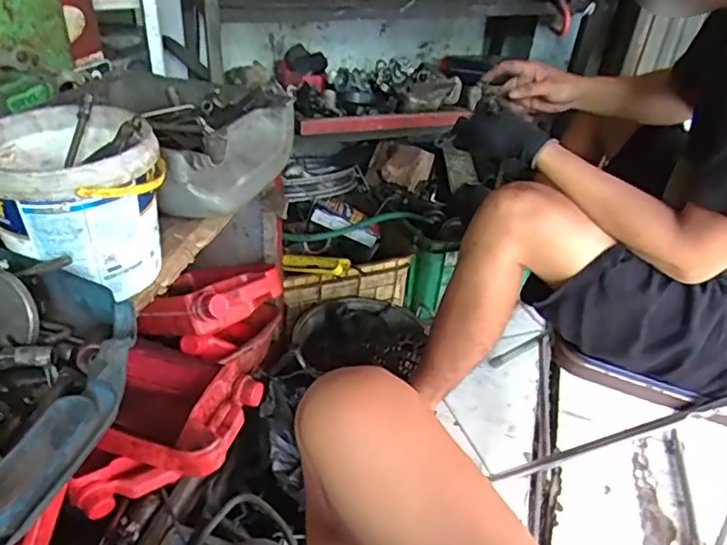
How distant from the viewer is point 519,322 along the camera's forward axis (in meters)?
1.740

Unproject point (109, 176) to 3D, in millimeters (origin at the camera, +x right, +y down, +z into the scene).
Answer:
(-270, -102, 596)

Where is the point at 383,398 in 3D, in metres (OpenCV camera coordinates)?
(0.016, 0.102, 0.467)

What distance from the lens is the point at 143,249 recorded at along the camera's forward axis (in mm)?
700

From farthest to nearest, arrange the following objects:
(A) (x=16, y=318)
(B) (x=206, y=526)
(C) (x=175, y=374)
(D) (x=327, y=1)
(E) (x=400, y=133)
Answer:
(E) (x=400, y=133)
(D) (x=327, y=1)
(C) (x=175, y=374)
(B) (x=206, y=526)
(A) (x=16, y=318)

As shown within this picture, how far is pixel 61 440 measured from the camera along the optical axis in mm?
484

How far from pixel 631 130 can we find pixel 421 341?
2.121ft

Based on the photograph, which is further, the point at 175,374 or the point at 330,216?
the point at 330,216

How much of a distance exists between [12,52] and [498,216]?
79.8 centimetres

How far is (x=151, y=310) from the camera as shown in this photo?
110.5cm

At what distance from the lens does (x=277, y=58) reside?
76.65 inches

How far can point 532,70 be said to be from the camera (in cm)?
104.1

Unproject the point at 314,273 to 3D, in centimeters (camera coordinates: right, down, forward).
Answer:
(-12.3, 0.3, 141.9)

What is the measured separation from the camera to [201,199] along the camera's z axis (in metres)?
0.823

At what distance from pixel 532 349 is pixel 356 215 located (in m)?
0.610

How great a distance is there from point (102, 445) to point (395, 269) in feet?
2.808

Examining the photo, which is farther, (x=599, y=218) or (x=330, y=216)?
(x=330, y=216)

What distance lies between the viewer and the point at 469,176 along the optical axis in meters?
2.042

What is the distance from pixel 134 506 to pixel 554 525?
2.963 ft

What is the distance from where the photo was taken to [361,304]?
5.080 feet

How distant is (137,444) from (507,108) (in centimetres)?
85.0

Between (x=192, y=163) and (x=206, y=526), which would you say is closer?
(x=192, y=163)

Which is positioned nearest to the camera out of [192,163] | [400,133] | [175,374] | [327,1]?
[192,163]
